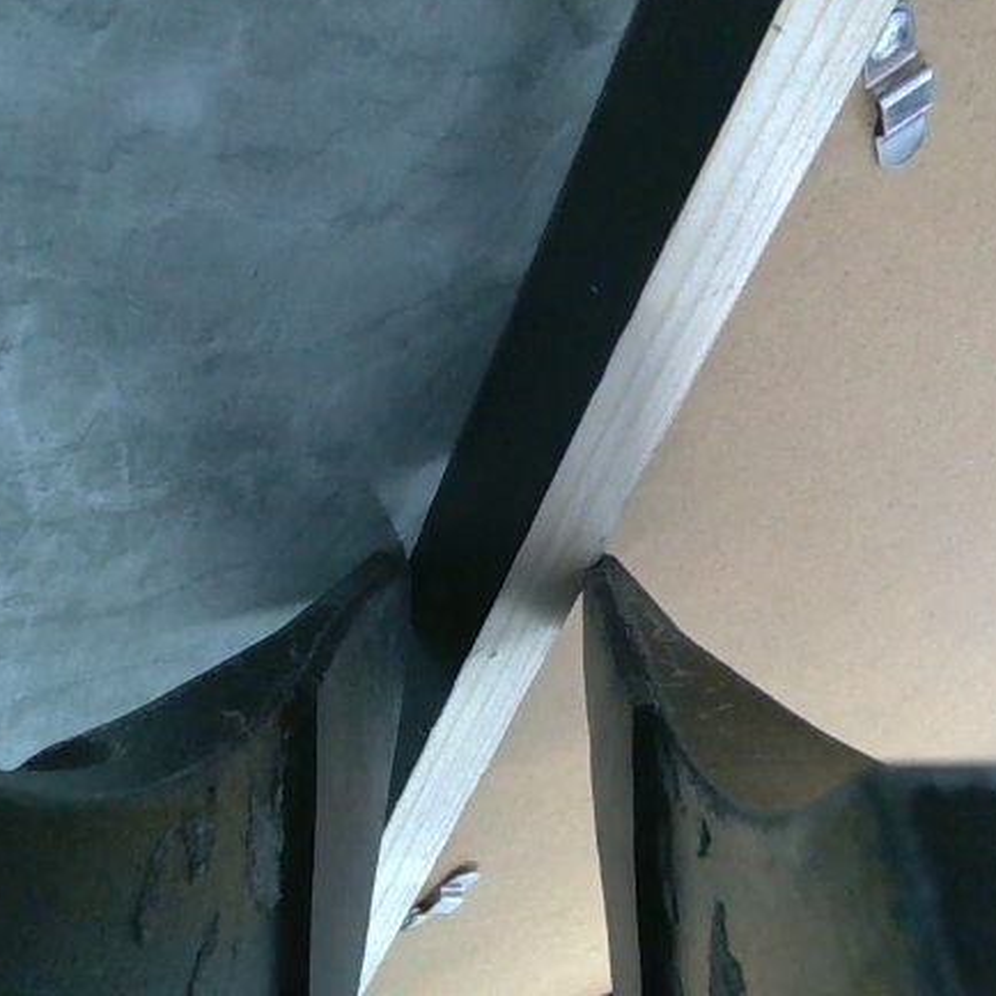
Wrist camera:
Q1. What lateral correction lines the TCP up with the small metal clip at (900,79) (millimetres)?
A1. About 55 millimetres right.

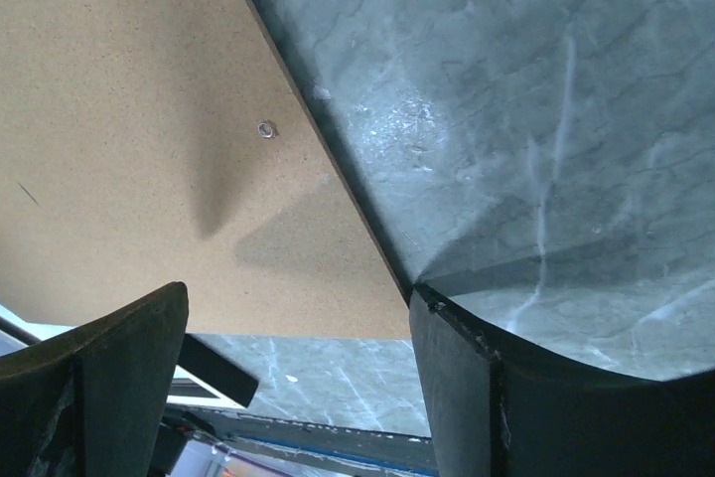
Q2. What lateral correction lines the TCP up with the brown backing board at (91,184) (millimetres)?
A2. About 76 millimetres left.

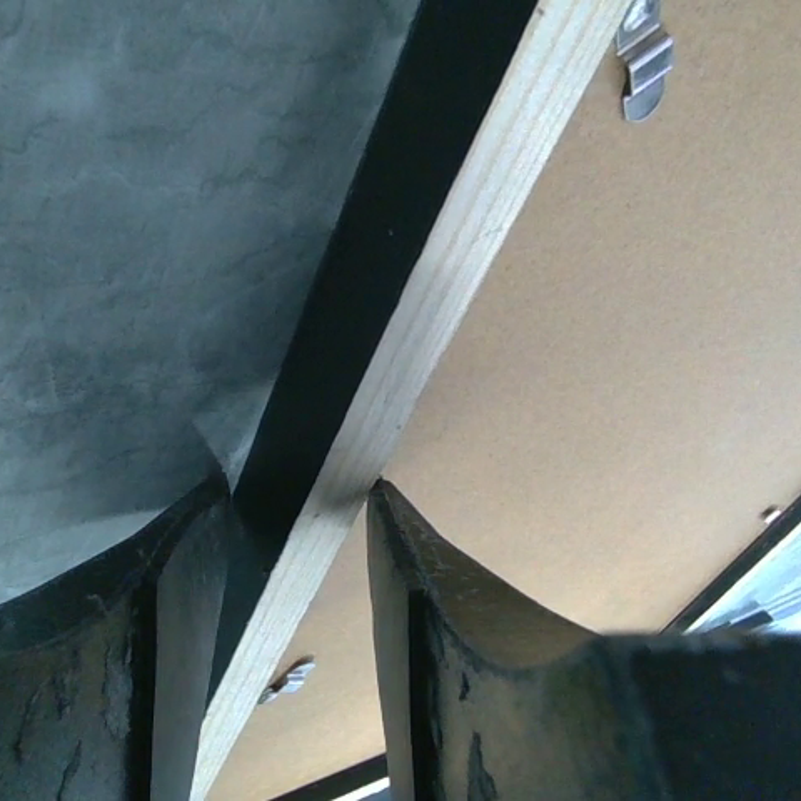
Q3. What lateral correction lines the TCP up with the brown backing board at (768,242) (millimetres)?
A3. About 117 millimetres right.

